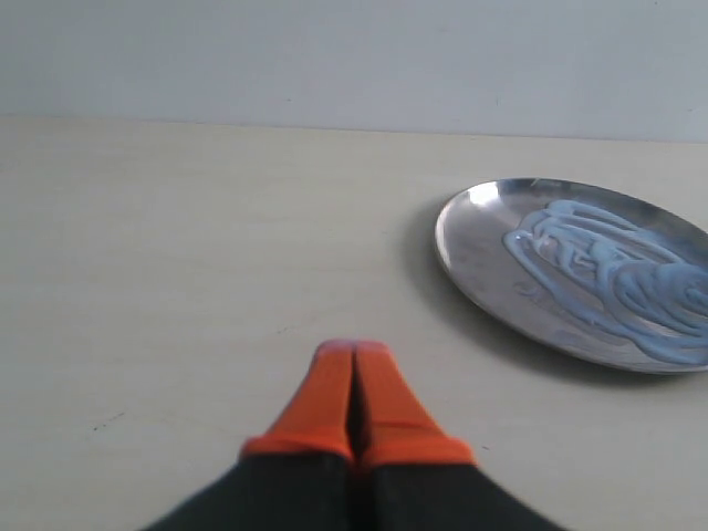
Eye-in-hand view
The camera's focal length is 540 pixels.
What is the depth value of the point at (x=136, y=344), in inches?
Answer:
14 in
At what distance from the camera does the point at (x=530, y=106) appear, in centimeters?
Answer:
67 cm
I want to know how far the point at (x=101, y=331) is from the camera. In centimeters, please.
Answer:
36 cm
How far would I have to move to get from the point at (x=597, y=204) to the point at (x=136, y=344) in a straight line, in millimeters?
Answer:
440 mm
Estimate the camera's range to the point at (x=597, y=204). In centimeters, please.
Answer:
54 cm
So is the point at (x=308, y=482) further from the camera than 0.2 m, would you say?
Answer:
no
